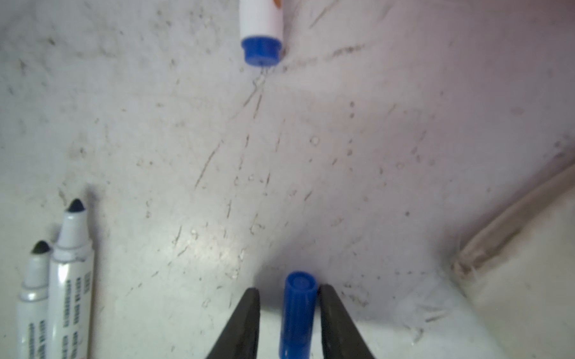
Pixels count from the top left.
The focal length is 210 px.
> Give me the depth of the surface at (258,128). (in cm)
roughly 8.3 centimetres
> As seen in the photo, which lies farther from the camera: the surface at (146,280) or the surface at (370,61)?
the surface at (146,280)
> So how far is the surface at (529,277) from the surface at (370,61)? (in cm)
roughly 9.7 centimetres
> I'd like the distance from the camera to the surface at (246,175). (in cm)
roughly 8.7 centimetres
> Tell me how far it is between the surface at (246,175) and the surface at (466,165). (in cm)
roughly 8.6 centimetres
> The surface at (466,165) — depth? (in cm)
roughly 8.2 centimetres
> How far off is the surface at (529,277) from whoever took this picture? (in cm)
roughly 8.2 centimetres
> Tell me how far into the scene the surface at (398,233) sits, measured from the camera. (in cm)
roughly 8.9 centimetres
